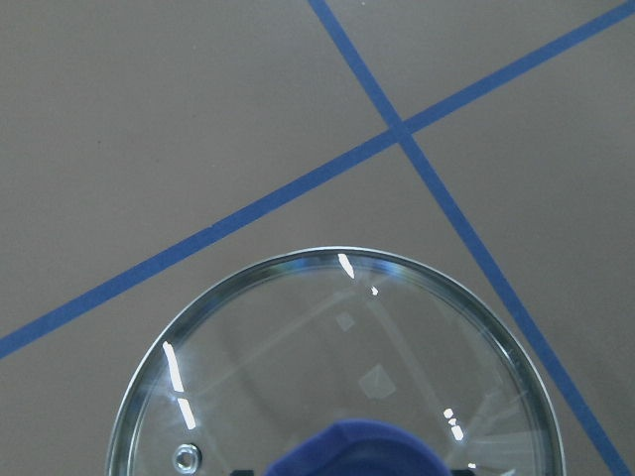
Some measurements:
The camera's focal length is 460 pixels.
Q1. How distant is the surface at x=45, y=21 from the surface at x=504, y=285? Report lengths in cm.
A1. Approx. 33.0 cm.

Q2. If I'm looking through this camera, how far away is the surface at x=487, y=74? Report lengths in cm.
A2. Approx. 30.6 cm.

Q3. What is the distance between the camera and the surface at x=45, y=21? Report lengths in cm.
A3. Approx. 28.8 cm.

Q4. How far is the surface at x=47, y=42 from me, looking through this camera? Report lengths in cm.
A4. Approx. 28.5 cm.

